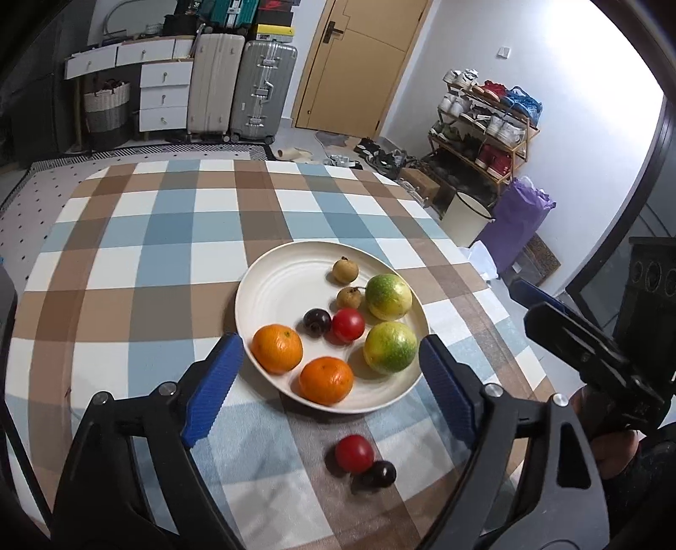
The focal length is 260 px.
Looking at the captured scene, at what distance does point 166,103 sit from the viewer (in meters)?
1.423

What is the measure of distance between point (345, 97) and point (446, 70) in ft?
4.287

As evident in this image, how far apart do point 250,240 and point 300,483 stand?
0.348 meters

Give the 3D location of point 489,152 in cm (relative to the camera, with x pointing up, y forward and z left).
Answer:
(87.3, 158.5, -120.3)

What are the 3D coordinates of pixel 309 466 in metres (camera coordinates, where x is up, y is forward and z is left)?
(-0.198, 0.203, 0.022)

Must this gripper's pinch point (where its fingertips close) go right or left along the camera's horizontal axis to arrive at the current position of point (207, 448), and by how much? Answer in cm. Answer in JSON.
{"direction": "left", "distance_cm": 11.9}

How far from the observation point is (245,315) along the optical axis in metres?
0.287

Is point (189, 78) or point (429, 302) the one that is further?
point (189, 78)

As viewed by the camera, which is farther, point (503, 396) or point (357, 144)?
point (357, 144)

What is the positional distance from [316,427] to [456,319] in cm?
30.8

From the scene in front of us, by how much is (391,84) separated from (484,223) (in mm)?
2445

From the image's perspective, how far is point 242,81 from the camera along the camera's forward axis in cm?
150.8

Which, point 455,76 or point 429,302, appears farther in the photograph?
point 455,76

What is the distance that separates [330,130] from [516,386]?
332.2 cm

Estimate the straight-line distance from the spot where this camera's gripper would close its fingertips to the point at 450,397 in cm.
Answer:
6.7

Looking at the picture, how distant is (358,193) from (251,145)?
160.2 cm

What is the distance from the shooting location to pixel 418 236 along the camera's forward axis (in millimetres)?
576

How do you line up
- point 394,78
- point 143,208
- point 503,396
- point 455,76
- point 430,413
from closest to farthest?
point 503,396
point 430,413
point 143,208
point 455,76
point 394,78

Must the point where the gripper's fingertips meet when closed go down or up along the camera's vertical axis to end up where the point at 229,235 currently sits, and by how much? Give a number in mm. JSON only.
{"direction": "up", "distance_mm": 86}

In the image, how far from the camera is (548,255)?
146.1 cm

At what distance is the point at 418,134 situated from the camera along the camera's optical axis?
279.6 centimetres

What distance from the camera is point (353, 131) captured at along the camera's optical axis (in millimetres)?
3139

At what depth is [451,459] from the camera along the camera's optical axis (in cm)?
23.5

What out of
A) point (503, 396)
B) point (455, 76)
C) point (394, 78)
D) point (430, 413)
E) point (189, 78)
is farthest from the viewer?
point (394, 78)

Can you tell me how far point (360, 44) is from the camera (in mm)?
2186

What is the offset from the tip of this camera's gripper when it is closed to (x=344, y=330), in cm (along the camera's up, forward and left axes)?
(-4.0, 17.3, -1.5)

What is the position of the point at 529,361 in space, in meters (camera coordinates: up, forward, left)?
(-0.194, 0.395, -0.408)
